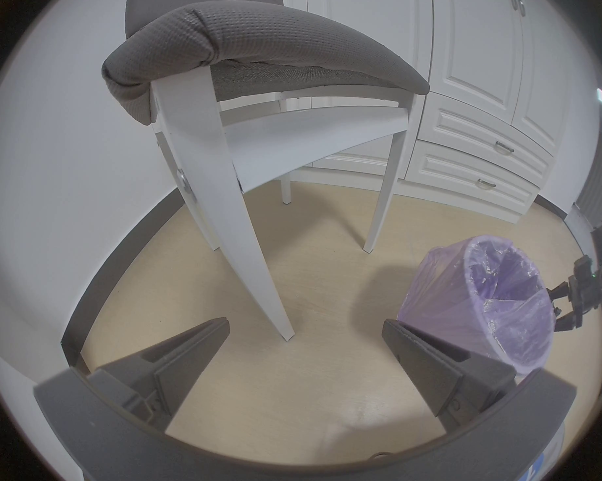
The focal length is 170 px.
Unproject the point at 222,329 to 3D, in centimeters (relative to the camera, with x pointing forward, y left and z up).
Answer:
(8.8, 4.6, -5.2)

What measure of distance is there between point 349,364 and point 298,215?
493 millimetres

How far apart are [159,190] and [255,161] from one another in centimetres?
80.8

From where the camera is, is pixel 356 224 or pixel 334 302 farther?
pixel 356 224

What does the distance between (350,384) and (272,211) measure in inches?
23.34

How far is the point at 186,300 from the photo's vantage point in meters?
0.41

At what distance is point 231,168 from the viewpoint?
8.3 cm

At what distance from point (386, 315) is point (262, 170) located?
41.8cm

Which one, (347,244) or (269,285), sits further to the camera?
(347,244)

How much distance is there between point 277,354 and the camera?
0.33 m

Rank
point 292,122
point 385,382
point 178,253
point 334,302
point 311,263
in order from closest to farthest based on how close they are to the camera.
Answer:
point 292,122, point 385,382, point 334,302, point 311,263, point 178,253

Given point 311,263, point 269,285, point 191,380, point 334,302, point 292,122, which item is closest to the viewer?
point 191,380

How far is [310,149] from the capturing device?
113 millimetres

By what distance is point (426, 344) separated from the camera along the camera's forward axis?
0.06 metres

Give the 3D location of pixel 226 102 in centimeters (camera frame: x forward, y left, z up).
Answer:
(56.1, 31.8, 58.2)

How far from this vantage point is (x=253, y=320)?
0.38 m

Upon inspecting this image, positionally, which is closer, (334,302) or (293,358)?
(293,358)

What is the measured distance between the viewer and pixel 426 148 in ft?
1.66

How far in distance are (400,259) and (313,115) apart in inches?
19.36

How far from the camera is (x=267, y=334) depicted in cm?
35.5

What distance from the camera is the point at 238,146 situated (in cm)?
7.9

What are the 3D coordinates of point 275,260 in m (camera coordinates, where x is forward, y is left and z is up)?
(0.496, 0.074, -0.059)

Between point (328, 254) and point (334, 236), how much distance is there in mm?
76
